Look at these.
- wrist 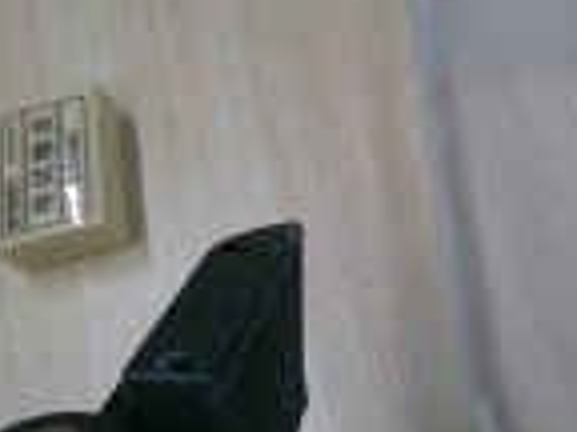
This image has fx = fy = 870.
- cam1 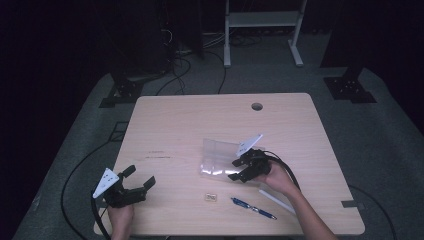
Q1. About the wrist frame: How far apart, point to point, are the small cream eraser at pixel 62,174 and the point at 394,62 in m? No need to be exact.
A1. approx. 0.07 meters

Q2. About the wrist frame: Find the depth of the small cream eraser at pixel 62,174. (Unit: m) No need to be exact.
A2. approx. 0.17 meters

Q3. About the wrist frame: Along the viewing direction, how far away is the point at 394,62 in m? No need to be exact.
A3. approx. 0.18 meters

